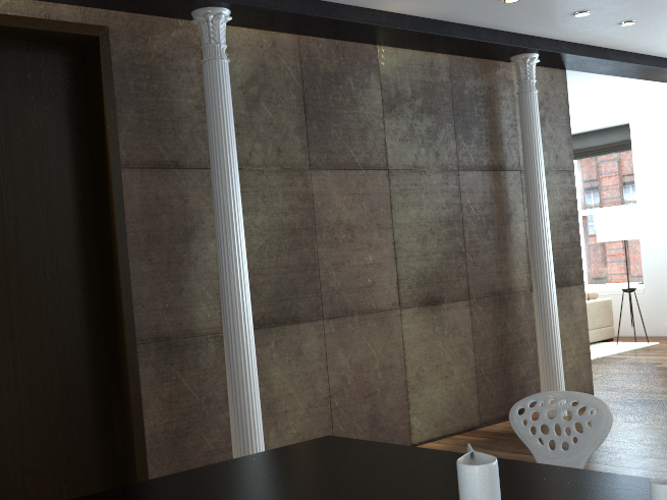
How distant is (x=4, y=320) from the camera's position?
490 centimetres

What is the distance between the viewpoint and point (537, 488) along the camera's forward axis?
232 cm

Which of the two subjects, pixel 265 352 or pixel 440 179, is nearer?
pixel 265 352

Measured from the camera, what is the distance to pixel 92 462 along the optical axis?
5.16 m

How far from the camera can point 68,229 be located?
17.0 feet

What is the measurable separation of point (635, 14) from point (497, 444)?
3288 mm

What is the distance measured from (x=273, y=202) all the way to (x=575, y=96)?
5.37 meters

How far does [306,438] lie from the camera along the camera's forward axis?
585cm

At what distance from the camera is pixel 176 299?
5.32 m

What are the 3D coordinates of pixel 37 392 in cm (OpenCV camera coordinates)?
(-163, 78, 499)

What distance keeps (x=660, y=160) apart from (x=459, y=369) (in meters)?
6.60

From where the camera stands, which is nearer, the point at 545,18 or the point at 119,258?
the point at 119,258

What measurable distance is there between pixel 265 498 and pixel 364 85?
4362 millimetres

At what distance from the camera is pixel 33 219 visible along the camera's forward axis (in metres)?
5.04

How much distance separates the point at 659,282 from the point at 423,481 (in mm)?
10533

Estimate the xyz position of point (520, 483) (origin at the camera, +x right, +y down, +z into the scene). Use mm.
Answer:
(498, 620, 2381)

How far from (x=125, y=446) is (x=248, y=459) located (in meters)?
2.38

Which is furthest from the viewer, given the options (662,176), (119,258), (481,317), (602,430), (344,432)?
(662,176)

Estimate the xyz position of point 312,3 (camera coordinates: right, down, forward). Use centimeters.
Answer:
(-13, -151, 558)

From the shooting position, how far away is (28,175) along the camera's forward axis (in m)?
5.05

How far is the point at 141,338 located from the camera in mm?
5154

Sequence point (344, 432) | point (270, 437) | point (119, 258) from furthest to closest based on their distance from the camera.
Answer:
point (344, 432) > point (270, 437) > point (119, 258)

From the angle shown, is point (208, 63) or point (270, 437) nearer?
point (208, 63)
